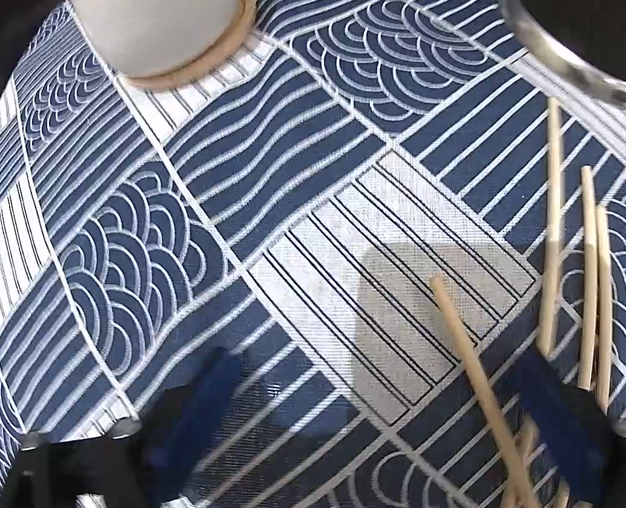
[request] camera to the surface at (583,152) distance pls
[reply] approx. 12.2 centimetres
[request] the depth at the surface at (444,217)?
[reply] approx. 12.4 centimetres
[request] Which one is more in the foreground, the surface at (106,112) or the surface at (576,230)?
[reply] the surface at (576,230)
